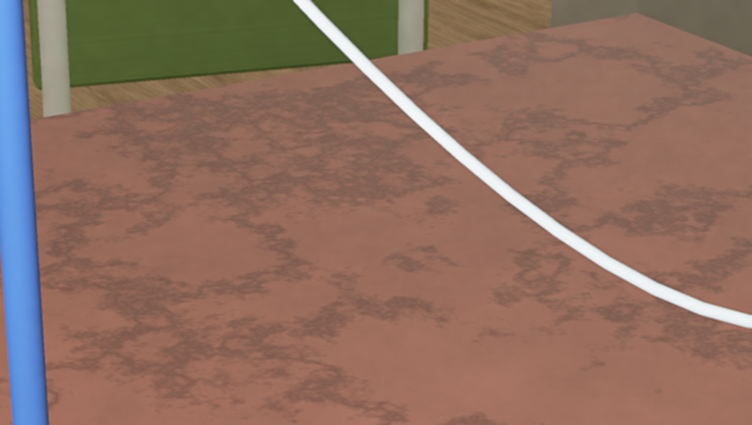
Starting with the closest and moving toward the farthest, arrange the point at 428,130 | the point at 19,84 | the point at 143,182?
the point at 428,130 → the point at 19,84 → the point at 143,182

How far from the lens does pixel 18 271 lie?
25.50 inches

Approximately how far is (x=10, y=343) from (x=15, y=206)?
51 millimetres

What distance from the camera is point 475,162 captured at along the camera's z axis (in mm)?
557

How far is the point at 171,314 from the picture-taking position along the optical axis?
3.177 ft

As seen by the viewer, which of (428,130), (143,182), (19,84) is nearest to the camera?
(428,130)

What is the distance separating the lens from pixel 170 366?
0.92m

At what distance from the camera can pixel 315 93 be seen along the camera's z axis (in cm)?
129.6

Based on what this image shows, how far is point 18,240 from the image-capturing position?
0.64 metres

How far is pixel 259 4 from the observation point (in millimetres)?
2004

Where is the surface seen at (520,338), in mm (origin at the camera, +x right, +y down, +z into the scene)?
(71, 62, 946)

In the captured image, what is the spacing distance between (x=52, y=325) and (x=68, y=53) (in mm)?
1039

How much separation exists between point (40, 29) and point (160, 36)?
124 mm

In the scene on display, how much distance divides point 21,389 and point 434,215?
0.46m

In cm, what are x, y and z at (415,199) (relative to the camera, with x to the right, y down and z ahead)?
(2.3, -0.7, 111.7)

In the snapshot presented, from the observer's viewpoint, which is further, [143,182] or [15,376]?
[143,182]

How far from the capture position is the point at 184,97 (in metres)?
1.28

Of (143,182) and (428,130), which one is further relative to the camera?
(143,182)

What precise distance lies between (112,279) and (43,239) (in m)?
0.07

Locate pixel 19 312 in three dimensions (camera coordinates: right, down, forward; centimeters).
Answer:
(-12.0, 3.4, 65.3)

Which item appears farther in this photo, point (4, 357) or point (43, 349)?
point (4, 357)

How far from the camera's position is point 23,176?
25.06 inches

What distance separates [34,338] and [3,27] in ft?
0.36
